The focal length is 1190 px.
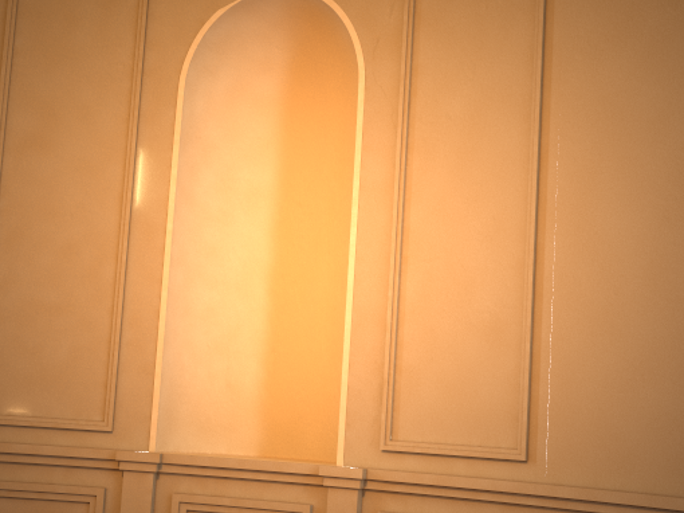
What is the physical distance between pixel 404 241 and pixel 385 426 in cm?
82

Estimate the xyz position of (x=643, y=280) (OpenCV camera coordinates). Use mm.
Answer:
(1146, 90, 4548)

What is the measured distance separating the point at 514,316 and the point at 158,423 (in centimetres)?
180

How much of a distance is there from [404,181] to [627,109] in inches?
42.7

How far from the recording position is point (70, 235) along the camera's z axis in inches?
227

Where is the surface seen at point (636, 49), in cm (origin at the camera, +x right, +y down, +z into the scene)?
(116, -82, 473)

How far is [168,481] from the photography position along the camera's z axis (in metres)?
5.55

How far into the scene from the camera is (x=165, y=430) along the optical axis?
5.67m

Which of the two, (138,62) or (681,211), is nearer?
(681,211)

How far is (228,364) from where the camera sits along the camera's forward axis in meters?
5.95

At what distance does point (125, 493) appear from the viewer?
5.52 meters

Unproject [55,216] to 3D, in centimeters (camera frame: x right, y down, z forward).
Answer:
(-140, -19, 579)

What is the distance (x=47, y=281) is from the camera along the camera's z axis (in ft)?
18.8

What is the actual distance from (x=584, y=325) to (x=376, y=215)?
115 centimetres

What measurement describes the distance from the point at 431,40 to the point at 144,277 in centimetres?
176

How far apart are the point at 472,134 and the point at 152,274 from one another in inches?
66.3

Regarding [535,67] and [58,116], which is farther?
[58,116]

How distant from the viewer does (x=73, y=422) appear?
18.5ft

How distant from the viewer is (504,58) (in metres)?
5.17

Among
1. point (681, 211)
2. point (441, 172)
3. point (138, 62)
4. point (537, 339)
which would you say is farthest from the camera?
point (138, 62)

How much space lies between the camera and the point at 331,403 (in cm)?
575

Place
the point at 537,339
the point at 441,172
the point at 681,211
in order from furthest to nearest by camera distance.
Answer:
1. the point at 441,172
2. the point at 537,339
3. the point at 681,211

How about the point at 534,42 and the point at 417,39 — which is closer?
the point at 534,42
